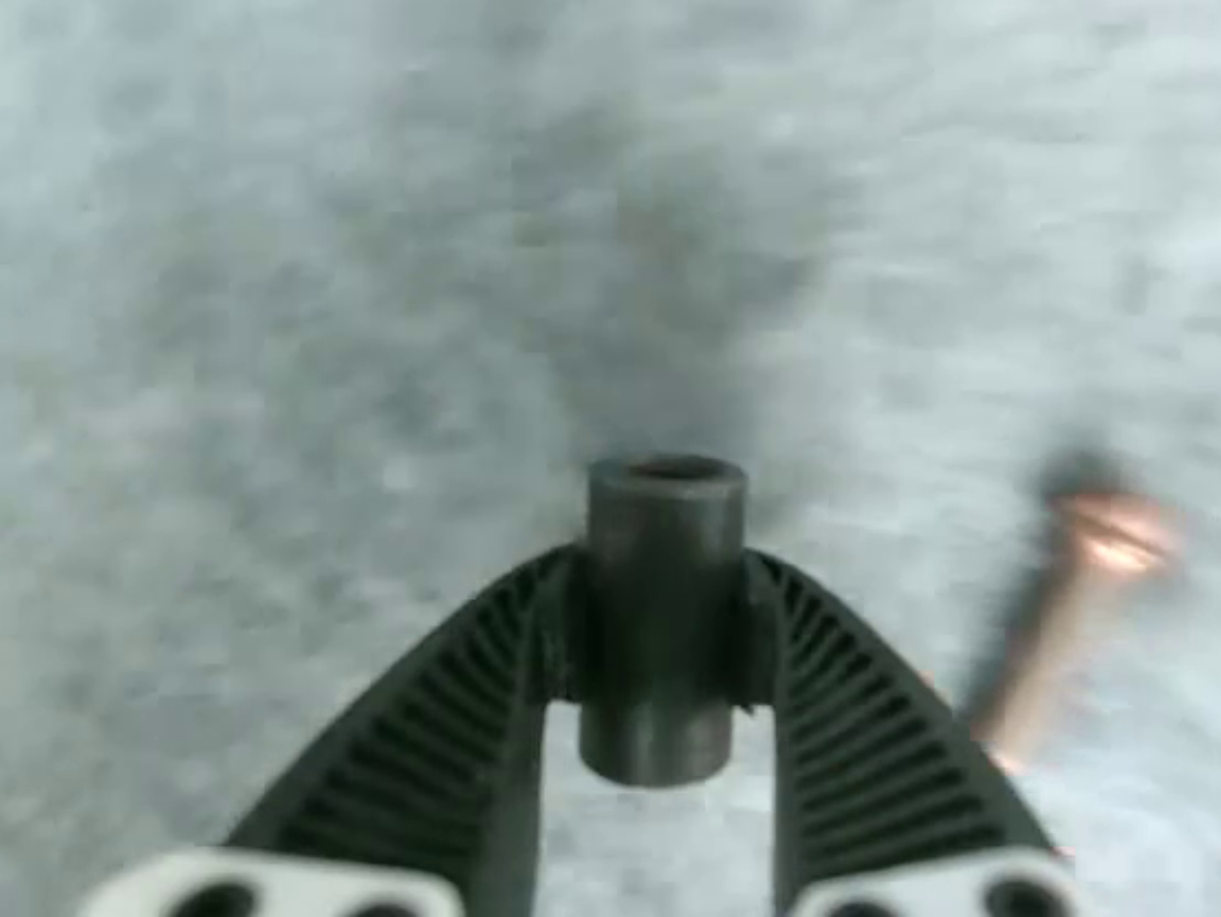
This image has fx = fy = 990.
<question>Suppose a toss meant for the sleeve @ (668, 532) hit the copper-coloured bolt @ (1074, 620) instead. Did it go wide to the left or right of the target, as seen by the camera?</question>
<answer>right</answer>
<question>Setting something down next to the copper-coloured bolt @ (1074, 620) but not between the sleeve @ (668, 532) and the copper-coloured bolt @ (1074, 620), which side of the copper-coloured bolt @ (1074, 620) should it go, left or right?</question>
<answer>right</answer>
